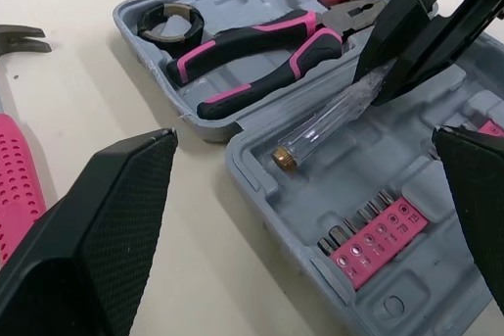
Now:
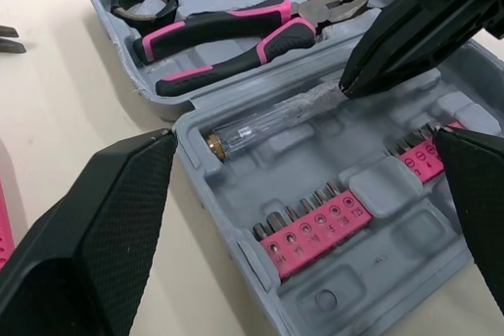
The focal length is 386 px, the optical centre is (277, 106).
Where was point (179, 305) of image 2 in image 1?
[256, 323]
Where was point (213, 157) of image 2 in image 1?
[269, 177]
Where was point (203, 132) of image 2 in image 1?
[254, 153]
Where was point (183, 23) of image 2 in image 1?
[214, 42]
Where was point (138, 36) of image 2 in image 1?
[170, 59]
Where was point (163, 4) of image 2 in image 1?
[189, 23]
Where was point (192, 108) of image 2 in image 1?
[240, 129]
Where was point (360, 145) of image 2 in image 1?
[402, 151]
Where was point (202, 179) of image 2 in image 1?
[263, 201]
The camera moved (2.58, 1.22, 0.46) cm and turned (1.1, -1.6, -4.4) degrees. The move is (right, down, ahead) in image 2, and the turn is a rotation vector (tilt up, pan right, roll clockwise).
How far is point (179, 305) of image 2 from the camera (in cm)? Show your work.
In image 1: (256, 323)
Lens distortion: small
Without the rotation = (256, 323) rotated by (-1.1, 1.6, 4.4) degrees = (250, 331)
Parallax in x = 250 - 179 = 71 px
Pixels from centre = 250 - 277 = -27 px
Depth = (focal length * move right - pixels from centre * move ahead) / parallax = (386 * 2.58 - (-27) * 0.46) / 71 = (995.88 - (-12.42)) / 71 = 1008.3 / 71 = 14.2 cm
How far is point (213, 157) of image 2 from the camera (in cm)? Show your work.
In image 1: (269, 177)
Lens distortion: small
Without the rotation = (269, 177) rotated by (-1.1, 1.6, 4.4) degrees = (274, 184)
Parallax in x = 274 - 213 = 61 px
Pixels from centre = 274 - 277 = -3 px
Depth = (focal length * move right - pixels from centre * move ahead) / parallax = (386 * 2.58 - (-3) * 0.46) / 61 = (995.88 - (-1.38)) / 61 = 997.26 / 61 = 16.3 cm
